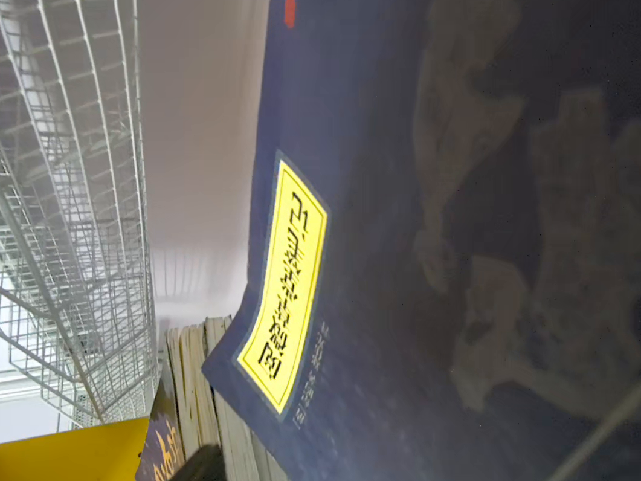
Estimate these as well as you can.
Prompt: Give me the range from the camera to the surface at [307, 154]. Use centimetres.
Response: Estimated at 13 cm.

Prompt: Could you estimate how far the surface at [226, 408] is from the camera (centimetres)?
Response: Somewhere near 25 cm.

Prompt: Where along the depth axis is the surface at [269, 81], counting from the camera (centimetres)?
Response: It's about 14 cm away.

Prompt: Given 40 cm, is the surface at [183, 249] nearer the camera than that?
Response: no

Prompt: What's the distance from my viewpoint to the surface at [313, 385] (centimetres)?
Response: Looks like 14 cm.

Prompt: what depth is the surface at [183, 353] at
Use centimetres.
Response: The depth is 27 cm.

Prompt: From the viewpoint of this shot, is the surface at [241, 365] under 8.7 cm away?
Response: no

Prompt: Please compute the straight-line distance between the surface at [226, 408] and the surface at [241, 365]. Use centimetres.
Response: Estimated: 9 cm.

